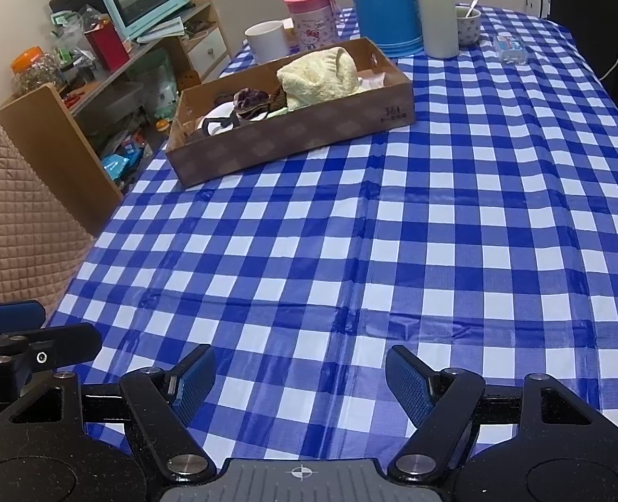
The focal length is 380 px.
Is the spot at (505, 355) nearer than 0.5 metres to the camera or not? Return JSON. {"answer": true}
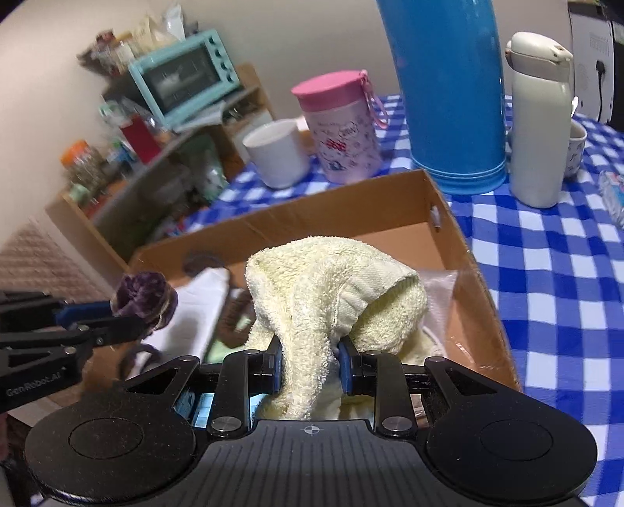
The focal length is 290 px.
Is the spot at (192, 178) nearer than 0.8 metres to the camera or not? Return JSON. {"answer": false}
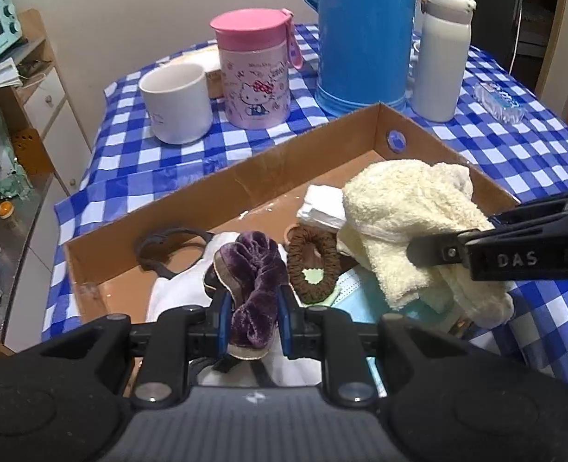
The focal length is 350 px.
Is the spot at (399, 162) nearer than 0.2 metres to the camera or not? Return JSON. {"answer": false}
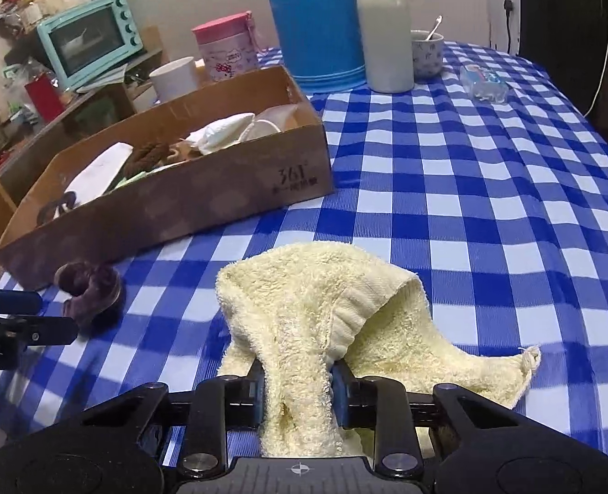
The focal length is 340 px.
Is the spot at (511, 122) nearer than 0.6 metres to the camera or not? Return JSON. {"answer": true}
